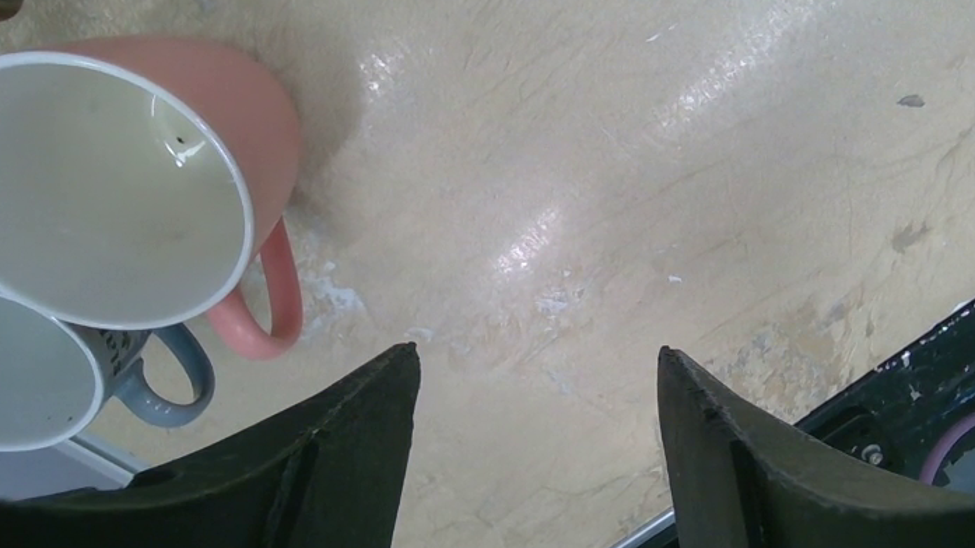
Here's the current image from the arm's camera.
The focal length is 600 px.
Would you say the grey-blue mug near [24, 382] is less than 45 cm from the gripper's fingertips? Format: JSON

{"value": true}

Distance from the jaw tips to the pink mug near [122, 179] along the approach axis (centimeters)? Format: JSON

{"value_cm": 8.6}

Looking at the gripper, is the pink mug near [122, 179] off to its left or its right? Format: JSON

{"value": "left"}

